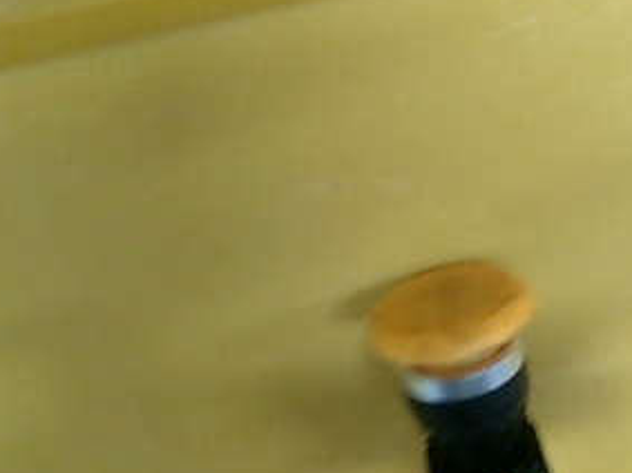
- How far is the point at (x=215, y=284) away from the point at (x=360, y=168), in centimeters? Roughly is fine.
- Just about 5 cm.
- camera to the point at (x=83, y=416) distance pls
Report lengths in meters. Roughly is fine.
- The camera is 0.23 m from the point at (x=83, y=416).
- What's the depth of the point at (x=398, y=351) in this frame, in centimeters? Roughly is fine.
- It's roughly 19 cm from the lens.
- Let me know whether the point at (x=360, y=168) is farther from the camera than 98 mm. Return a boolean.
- True
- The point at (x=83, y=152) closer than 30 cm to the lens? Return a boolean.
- True
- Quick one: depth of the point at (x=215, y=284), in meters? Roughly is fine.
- The point at (x=215, y=284) sits about 0.21 m away.
